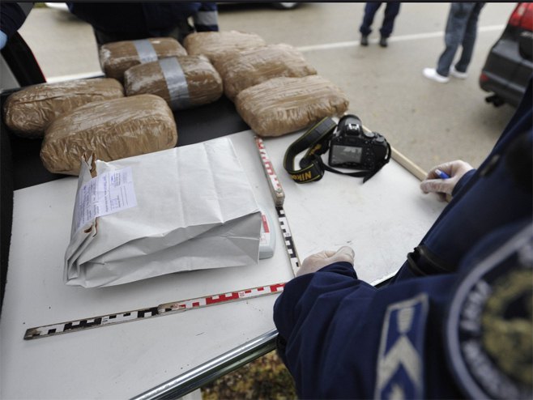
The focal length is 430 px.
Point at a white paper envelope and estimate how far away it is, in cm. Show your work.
Pixel: (163, 215)
Opposite edges: (70, 240), (252, 193)
Apparent span = sqrt((252 - 70)^2 + (240 - 193)^2) = 188 px
Actual span ≈ 28.5 cm
Depth = focal length * actual span / apparent span = 430 * 28.5 / 188 = 65.2 cm
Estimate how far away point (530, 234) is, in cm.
33.9
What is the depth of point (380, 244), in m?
0.751
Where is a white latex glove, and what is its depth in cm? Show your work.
Pixel: (326, 260)
Opposite edges: (296, 272), (352, 251)
Apparent span = sqrt((352 - 296)^2 + (272 - 251)^2) = 60 px
Actual span ≈ 8.9 cm
Depth = focal length * actual span / apparent span = 430 * 8.9 / 60 = 63.8 cm
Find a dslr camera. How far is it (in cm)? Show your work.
Pixel: (356, 146)
Opposite edges: (332, 135), (387, 159)
Apparent span = sqrt((387 - 332)^2 + (159 - 135)^2) = 60 px
Actual span ≈ 12.2 cm
Depth = focal length * actual span / apparent span = 430 * 12.2 / 60 = 87.4 cm
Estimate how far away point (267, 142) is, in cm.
95.2
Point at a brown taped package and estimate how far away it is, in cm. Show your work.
Pixel: (108, 132)
Opposite edges: (40, 150), (173, 116)
Apparent span = sqrt((173 - 40)^2 + (150 - 116)^2) = 137 px
Actual span ≈ 26.6 cm
Depth = focal length * actual span / apparent span = 430 * 26.6 / 137 = 83.5 cm
